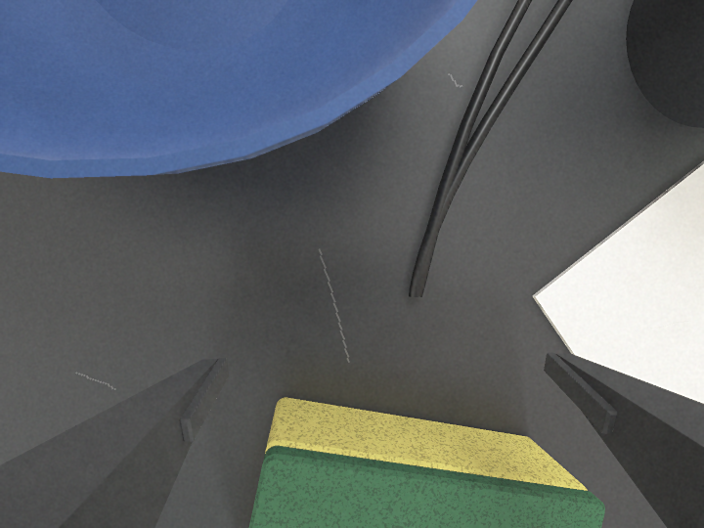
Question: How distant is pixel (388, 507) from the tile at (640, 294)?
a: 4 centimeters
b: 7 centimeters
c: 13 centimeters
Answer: c

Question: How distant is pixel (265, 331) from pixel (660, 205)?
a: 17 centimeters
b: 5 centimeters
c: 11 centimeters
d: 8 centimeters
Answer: a

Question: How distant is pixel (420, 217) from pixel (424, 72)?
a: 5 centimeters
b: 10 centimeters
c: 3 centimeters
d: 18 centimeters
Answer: a

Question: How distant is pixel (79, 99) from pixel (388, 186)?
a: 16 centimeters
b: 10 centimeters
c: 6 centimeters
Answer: b

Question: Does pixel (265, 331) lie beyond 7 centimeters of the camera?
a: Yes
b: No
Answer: a

